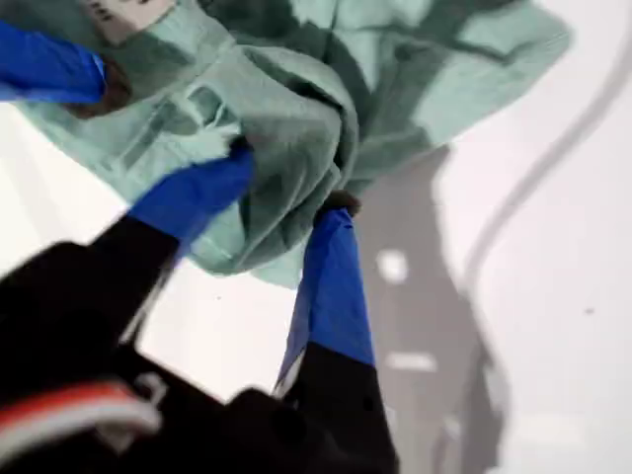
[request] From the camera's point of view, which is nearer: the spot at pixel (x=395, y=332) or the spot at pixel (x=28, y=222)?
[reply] The spot at pixel (x=395, y=332)
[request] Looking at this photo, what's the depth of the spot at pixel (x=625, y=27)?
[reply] 0.200 m
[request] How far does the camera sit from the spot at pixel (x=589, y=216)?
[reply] 0.225 m
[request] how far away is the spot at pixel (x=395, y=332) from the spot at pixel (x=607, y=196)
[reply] 0.127 m
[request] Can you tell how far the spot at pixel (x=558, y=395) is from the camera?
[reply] 0.250 m
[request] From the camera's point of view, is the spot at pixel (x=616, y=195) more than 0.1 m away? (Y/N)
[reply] Y
